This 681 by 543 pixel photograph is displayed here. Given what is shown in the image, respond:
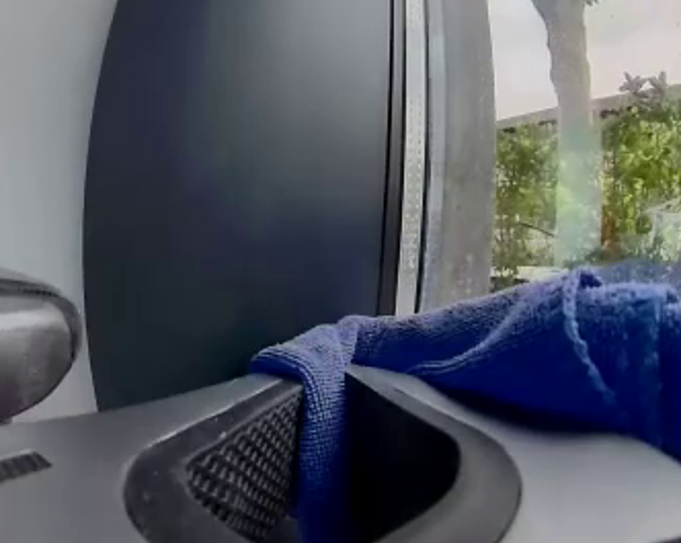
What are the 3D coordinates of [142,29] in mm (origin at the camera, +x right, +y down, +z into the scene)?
(-68, -79, 72)

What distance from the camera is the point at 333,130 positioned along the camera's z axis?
0.369 feet

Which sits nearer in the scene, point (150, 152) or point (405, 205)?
point (150, 152)

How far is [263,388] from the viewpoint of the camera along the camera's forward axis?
84 mm

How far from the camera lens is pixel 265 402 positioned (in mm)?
78

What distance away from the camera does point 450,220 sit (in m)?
0.148

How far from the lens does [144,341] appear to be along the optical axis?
0.097 meters

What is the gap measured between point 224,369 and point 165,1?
5.39 inches

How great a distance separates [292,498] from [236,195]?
0.349 ft

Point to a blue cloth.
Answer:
(599, 345)

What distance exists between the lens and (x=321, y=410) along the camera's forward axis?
0.095 metres

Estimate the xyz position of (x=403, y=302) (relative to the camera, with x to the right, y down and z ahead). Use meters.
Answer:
(0.029, 0.015, 0.145)

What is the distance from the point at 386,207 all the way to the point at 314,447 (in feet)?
0.315

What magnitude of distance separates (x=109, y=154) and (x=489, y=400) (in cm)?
13.7

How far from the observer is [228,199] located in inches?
3.97

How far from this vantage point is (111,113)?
7.6 cm

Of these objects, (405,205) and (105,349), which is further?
(405,205)
